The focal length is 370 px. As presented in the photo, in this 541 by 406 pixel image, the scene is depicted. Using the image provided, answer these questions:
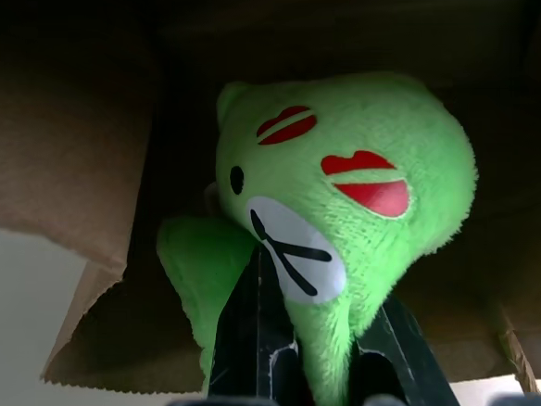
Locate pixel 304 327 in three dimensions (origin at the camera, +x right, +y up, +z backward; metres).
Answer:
(0.006, -0.021, -0.062)

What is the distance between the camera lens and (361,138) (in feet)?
0.237

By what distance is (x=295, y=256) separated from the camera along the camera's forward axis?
2.61 inches

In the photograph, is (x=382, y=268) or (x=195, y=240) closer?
(x=382, y=268)

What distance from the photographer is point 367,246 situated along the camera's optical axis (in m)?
0.064

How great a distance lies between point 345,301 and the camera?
0.202 feet

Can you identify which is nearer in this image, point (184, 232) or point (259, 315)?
point (259, 315)

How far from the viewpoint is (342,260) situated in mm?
63

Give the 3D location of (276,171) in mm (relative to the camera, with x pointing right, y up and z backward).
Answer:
(1, 6, -73)

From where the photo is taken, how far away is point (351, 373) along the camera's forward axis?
0.197 ft

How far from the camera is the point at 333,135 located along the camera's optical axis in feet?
0.240

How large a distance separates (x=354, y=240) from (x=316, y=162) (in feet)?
0.056

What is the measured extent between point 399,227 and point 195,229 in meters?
0.061

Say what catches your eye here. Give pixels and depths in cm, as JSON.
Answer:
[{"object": "green toy", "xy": [350, 208], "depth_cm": 6.5}]

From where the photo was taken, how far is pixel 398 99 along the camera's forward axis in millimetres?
76
